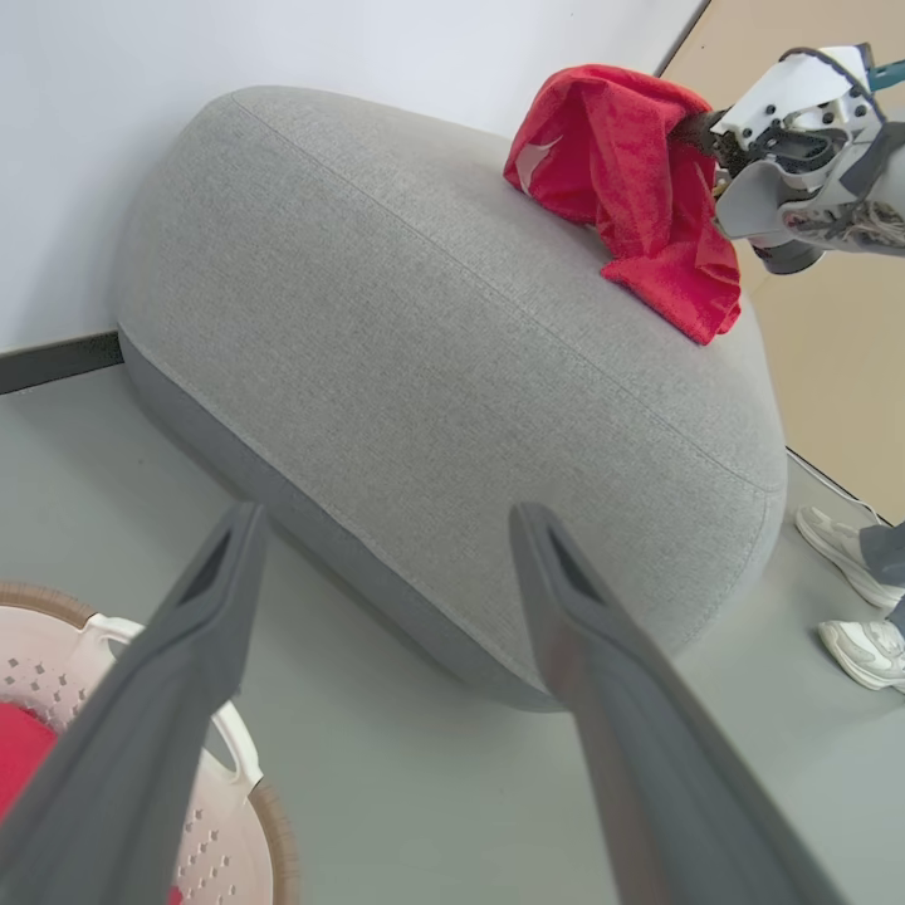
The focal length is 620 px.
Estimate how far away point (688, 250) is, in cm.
44.2
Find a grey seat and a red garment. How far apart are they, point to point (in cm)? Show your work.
Grey seat: pixel (391, 353), depth ≈ 42.2 cm
Red garment: pixel (597, 165), depth ≈ 44.5 cm
Gap in the image plane ≈ 20.6 cm
Depth gap = 44.5 - 42.2 = 2.3 cm
Distance = √(gap in the image plane² + depth gap²) = √(20.6² + 2.3²) = 20.7 cm
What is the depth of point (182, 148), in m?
0.47
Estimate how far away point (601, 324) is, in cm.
40.6
